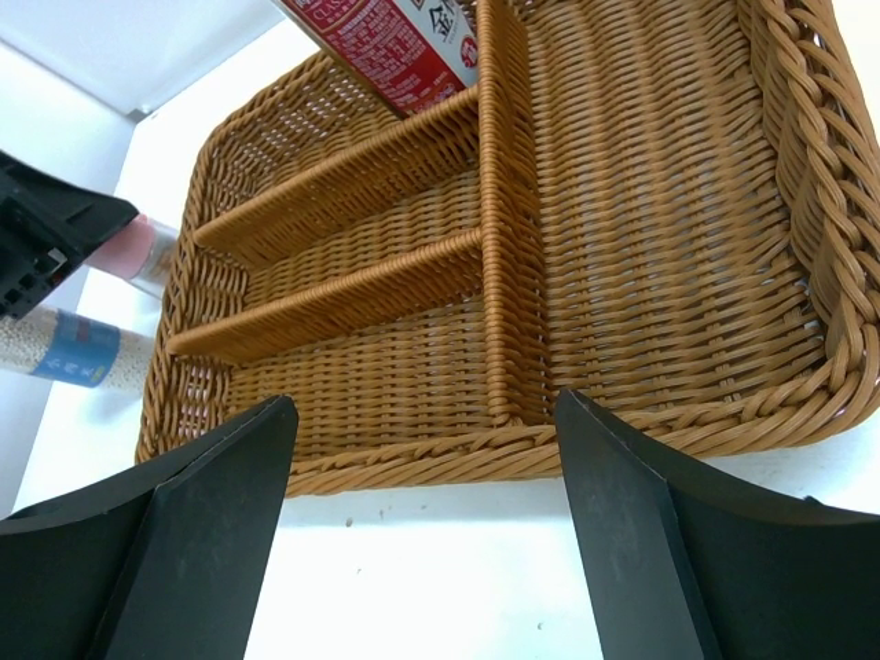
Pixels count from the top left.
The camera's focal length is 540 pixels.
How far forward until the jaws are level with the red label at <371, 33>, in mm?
Around 181 mm forward.
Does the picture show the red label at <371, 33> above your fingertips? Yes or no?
Yes.
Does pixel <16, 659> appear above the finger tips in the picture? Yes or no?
No.
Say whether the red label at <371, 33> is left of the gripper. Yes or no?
Yes
